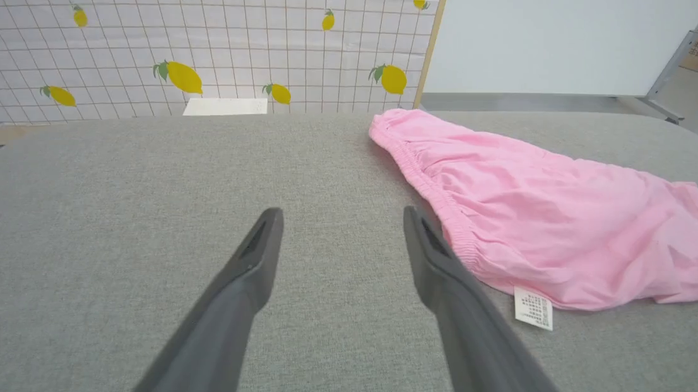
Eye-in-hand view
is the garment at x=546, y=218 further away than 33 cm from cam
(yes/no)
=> No
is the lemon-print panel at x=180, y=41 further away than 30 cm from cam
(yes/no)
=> Yes
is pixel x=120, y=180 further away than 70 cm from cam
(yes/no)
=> No
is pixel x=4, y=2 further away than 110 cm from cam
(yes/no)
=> No
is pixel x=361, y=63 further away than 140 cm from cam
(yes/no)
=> No
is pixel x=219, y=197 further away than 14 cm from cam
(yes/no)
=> Yes
